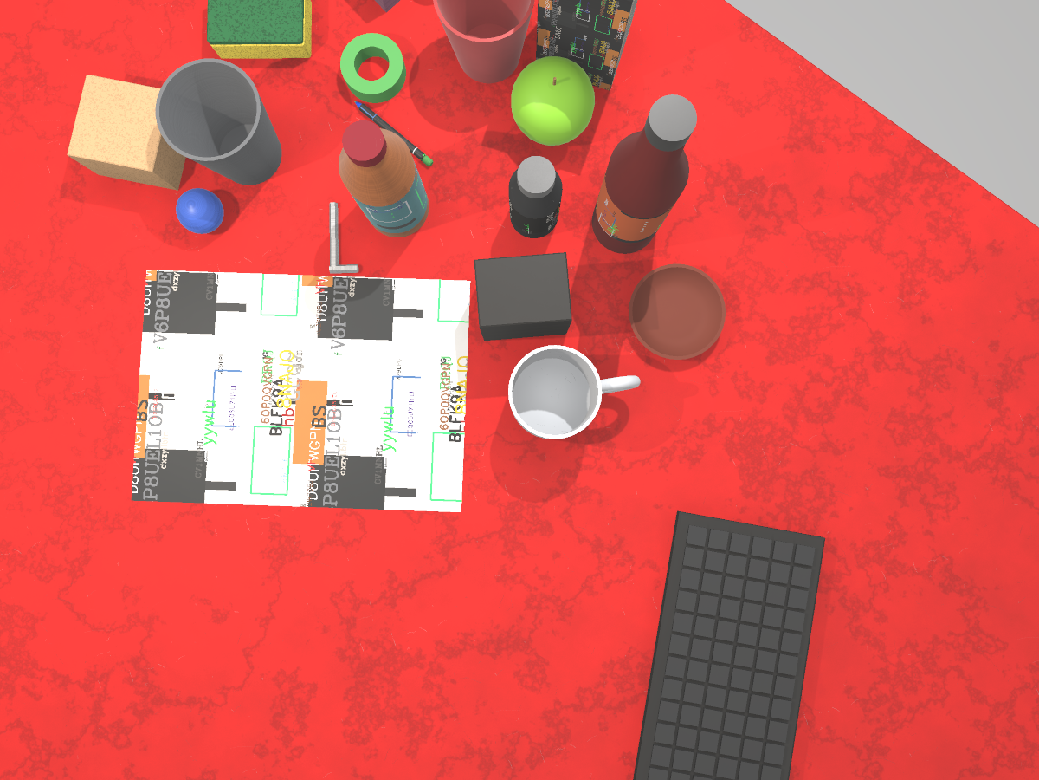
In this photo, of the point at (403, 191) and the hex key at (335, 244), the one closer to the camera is the point at (403, 191).
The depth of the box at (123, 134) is 67cm.
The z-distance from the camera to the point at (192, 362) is 71cm.
